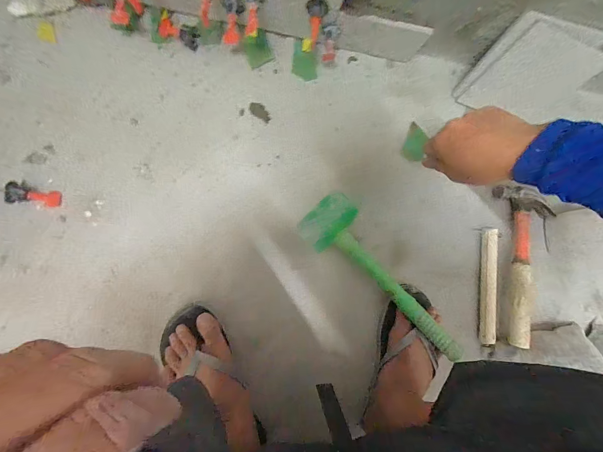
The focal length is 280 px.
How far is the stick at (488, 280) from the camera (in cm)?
53.3
